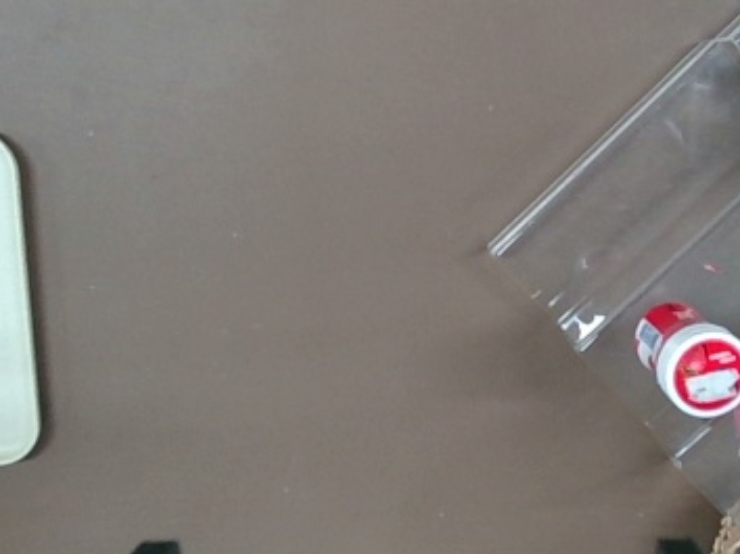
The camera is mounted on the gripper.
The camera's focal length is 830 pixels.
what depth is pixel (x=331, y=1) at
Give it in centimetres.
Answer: Depth: 59.6 centimetres.
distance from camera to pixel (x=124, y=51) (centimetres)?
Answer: Approximately 62.3 centimetres.
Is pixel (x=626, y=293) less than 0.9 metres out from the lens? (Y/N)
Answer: Y.
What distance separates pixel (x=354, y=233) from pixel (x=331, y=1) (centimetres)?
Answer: Approximately 16.7 centimetres.
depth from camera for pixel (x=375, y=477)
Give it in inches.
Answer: Depth: 26.0 inches.
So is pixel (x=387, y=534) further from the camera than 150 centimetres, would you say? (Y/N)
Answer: N.
